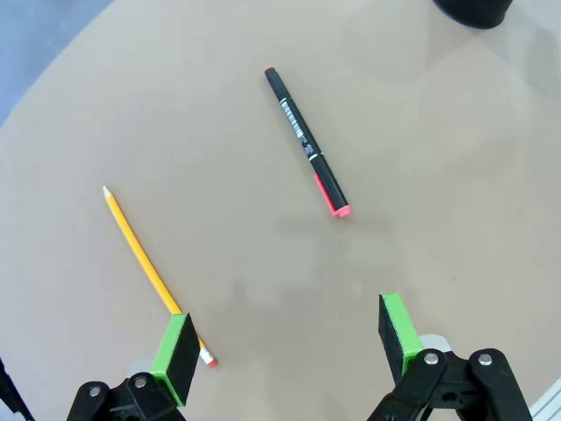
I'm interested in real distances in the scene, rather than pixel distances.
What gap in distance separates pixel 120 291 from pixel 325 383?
19.0 centimetres

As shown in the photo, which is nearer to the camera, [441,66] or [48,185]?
[441,66]

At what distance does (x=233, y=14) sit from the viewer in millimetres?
283

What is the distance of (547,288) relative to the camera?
8.26 inches

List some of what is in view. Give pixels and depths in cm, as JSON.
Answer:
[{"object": "pen holder", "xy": [474, 2], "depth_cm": 21.2}]

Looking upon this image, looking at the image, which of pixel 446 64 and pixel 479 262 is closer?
pixel 479 262

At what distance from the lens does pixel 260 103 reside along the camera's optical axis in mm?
268

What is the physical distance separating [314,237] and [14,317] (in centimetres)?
35.5

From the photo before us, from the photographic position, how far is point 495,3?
203 millimetres

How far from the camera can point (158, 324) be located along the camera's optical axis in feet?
0.85

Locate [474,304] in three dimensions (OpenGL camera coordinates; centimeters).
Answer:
(14.8, -7.1, -22.1)

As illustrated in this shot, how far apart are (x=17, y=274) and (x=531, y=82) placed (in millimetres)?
564

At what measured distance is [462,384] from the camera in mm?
84

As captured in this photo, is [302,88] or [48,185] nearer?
[302,88]

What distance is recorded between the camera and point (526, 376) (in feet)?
0.67

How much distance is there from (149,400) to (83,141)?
294 millimetres

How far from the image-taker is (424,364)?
8.9 centimetres

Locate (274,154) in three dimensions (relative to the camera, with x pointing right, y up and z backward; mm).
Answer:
(-5, 44, -261)
